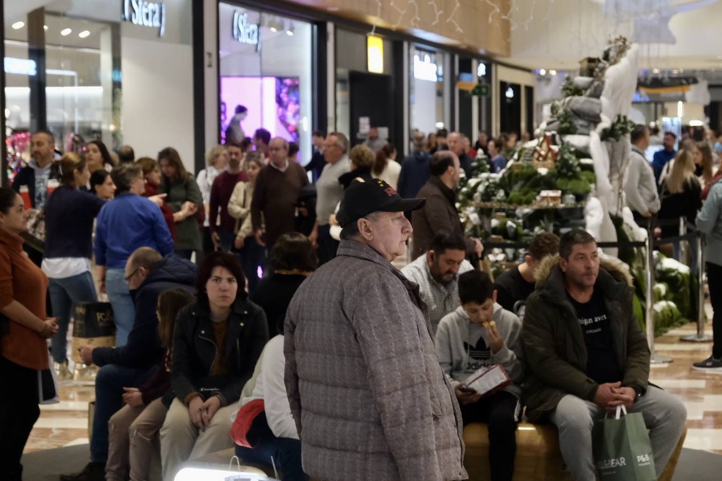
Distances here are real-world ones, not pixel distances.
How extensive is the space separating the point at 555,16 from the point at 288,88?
7.77m

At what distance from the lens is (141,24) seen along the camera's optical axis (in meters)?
13.1

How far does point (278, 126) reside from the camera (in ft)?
55.8

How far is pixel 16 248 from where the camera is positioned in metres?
5.36

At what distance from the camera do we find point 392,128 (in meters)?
21.6

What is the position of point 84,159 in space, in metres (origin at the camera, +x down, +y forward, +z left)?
(-0.61, 8.27, 2.08)

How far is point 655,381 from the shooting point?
7992 millimetres

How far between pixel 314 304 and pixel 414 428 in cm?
46

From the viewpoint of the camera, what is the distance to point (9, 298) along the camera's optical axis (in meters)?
5.25

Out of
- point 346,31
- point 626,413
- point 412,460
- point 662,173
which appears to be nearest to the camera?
point 412,460

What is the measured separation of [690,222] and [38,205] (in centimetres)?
665

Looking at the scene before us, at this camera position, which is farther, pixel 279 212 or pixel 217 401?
pixel 279 212

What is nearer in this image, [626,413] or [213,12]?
[626,413]

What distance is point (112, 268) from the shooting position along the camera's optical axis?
780 centimetres

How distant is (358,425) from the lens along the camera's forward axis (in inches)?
117

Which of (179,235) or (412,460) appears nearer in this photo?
(412,460)

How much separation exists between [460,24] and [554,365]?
1697cm

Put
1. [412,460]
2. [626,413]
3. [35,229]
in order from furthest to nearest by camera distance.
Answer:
[35,229] > [626,413] > [412,460]

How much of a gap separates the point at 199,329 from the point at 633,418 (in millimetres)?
1936

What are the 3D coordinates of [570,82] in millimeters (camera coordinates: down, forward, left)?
(-1518, 10539, -2004)

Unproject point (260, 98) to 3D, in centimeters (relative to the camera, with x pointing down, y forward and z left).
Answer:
(-212, 1644, 150)

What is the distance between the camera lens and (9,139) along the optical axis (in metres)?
10.6

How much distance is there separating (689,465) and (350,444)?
3.46 metres
